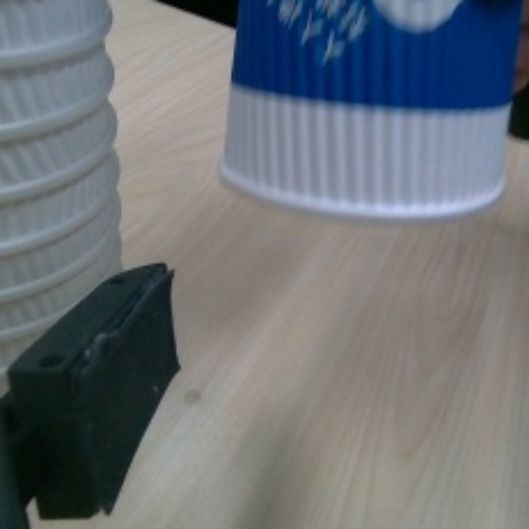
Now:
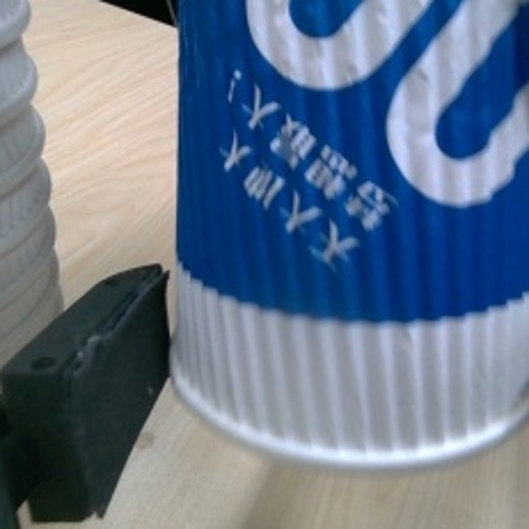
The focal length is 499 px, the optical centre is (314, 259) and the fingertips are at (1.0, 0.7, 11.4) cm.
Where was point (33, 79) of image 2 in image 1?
[110, 76]
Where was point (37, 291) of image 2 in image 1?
[105, 261]
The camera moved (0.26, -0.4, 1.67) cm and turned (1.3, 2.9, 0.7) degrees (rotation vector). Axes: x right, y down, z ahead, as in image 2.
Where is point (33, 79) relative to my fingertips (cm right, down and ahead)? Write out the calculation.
Match in image 1: (110, 76)
Lens distortion: small
Without the rotation = (110, 76) rotated by (-1.3, -2.9, -0.7) degrees = (79, 87)
Disparity in x = 79 - 33 = 46 px
Pixels from centre = 79 - 314 = -235 px
Depth = (focal length * move right - pixels from centre * move ahead) / disparity = (499 * 0.26 - (-235) * 1.67) / 46 = (129.74 - (-392.45)) / 46 = 522.19 / 46 = 11.4 cm
Right of the camera = (x - centre x) * depth / focal length = (33 - 314) * 11.4 / 499 = -6.4 cm
Down from the camera = (y - centre y) * depth / focal length = (79 - 259) * 11.4 / 499 = -4.1 cm
From the fingertips = (right, down, depth) - fingertips = (-6.4, -4.1, 11.4) - (1.0, 0.7, 11.4) = (-7.4, -4.8, 0.0) cm
Between the fingers? no
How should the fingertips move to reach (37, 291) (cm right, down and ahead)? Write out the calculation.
Match in image 1: (105, 261)
Lens distortion: small
Without the rotation = (105, 261) rotated by (-1.3, -2.9, -0.7) degrees = (75, 275)
Disparity in x = 75 - 37 = 38 px
Pixels from centre = 75 - 314 = -239 px
Depth = (focal length * move right - pixels from centre * move ahead) / disparity = (499 * 0.26 - (-239) * 1.67) / 38 = (129.74 - (-399.13)) / 38 = 528.87 / 38 = 13.9 cm
Right of the camera = (x - centre x) * depth / focal length = (37 - 314) * 13.9 / 499 = -7.7 cm
Down from the camera = (y - centre y) * depth / focal length = (291 - 259) * 13.9 / 499 = 0.9 cm
From the fingertips = (right, down, depth) - fingertips = (-7.7, 0.9, 13.9) - (1.0, 0.7, 11.4) = (-8.7, 0.2, 2.5) cm
Between the fingers? no
